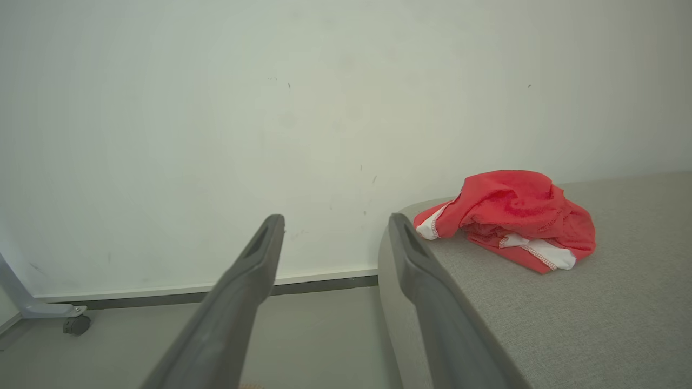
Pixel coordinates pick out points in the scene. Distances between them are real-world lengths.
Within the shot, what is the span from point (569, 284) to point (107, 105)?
91.9 cm

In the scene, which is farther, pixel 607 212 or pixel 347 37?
pixel 347 37

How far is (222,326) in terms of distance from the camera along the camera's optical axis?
6.7 cm

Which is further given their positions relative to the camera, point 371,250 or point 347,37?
point 371,250

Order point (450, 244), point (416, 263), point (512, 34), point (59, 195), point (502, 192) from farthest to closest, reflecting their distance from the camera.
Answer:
point (59, 195) > point (512, 34) > point (450, 244) > point (502, 192) > point (416, 263)

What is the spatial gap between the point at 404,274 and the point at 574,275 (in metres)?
0.330

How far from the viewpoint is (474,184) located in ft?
1.211

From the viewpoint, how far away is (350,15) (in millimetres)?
537

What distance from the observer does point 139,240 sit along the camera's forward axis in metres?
0.727

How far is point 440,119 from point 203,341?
670 mm

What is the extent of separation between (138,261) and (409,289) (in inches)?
36.34

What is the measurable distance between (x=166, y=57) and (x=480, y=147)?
0.752 meters

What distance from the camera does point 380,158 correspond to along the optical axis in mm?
657

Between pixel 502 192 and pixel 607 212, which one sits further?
pixel 607 212

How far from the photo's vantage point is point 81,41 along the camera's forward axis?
1.746 feet

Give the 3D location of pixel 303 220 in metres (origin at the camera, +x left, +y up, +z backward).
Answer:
(0.115, -0.016, -0.720)

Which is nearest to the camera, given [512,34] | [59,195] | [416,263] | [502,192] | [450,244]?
[416,263]

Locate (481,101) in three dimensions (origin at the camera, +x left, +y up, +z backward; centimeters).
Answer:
(-31.9, 26.3, -60.6)

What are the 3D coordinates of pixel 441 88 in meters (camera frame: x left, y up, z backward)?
(-0.220, 0.286, -0.596)

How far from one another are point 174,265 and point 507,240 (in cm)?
84.1

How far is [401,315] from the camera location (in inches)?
16.23

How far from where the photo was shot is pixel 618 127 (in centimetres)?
62.6

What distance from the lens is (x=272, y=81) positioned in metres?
0.583
